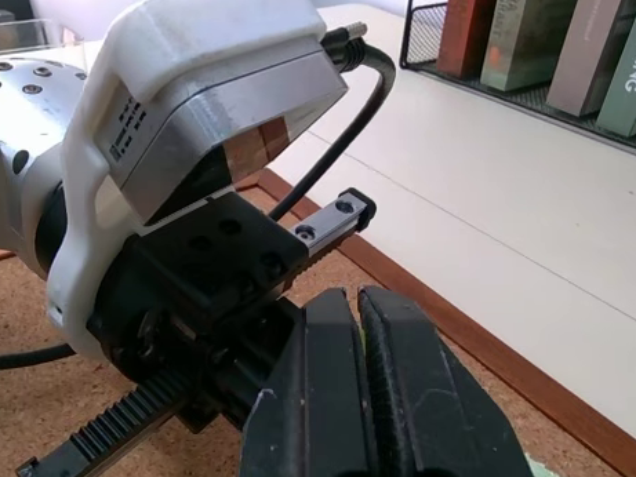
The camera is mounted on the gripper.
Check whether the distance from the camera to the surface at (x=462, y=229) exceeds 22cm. yep
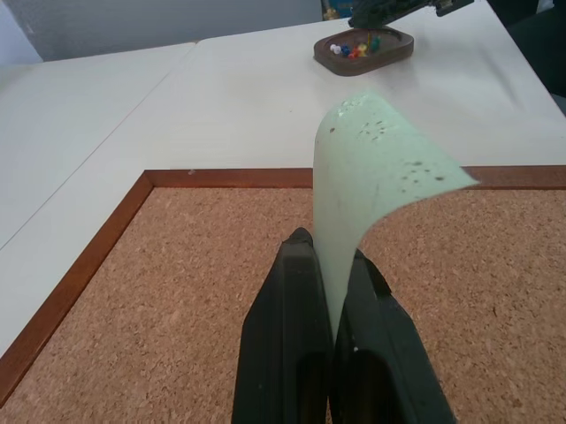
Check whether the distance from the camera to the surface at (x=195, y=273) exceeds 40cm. nope
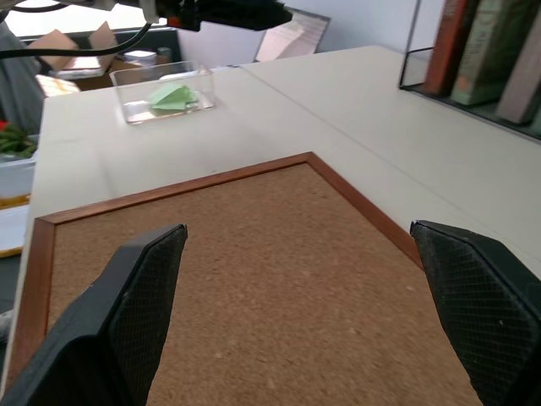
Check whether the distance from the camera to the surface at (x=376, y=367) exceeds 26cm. nope
